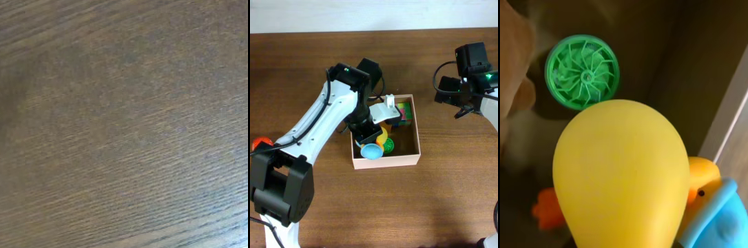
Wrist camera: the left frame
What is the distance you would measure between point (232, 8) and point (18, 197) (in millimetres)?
194

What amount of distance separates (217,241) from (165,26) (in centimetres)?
15.1

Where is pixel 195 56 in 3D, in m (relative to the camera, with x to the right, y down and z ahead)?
(0.047, -0.045, 0.231)

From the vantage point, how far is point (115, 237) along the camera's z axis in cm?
22.4

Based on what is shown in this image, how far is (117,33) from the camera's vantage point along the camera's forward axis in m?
0.228

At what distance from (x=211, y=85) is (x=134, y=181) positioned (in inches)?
3.29

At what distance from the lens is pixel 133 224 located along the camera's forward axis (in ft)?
0.738

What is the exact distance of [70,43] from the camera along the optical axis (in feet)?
0.740

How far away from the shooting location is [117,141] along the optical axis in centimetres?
22.6

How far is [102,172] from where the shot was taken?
224 millimetres

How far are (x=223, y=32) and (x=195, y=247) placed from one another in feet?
0.484

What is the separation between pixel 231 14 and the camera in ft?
0.765

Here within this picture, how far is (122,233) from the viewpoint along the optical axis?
0.735 ft

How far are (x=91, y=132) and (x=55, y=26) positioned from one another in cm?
7.7

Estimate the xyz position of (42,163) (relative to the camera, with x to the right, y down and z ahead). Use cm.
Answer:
(-5.7, 2.8, 22.2)

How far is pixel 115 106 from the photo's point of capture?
226 millimetres

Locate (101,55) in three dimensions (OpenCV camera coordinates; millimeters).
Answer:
(-16, -46, 227)

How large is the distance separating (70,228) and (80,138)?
63mm
